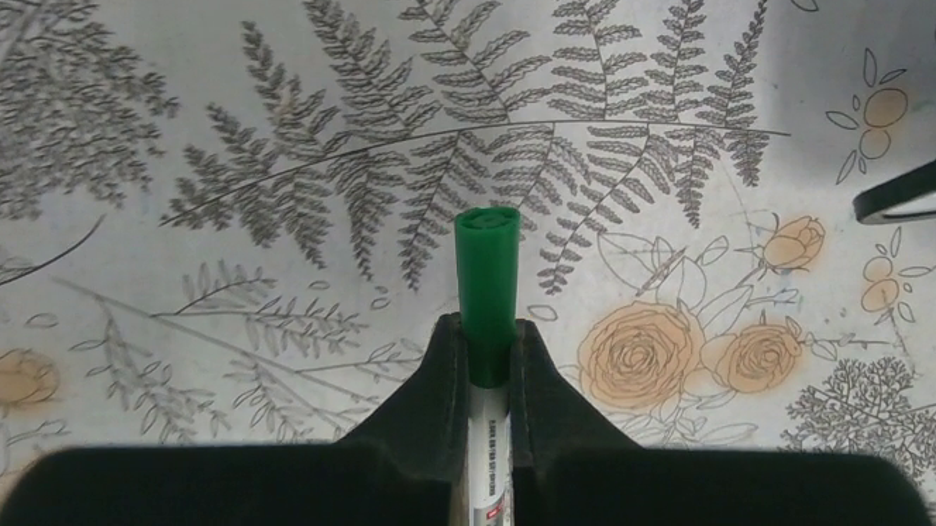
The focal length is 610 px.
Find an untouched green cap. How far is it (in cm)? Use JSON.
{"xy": [487, 226], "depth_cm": 10.8}
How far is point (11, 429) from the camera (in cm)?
16.7
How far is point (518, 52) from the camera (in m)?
0.145
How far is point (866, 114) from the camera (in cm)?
16.4
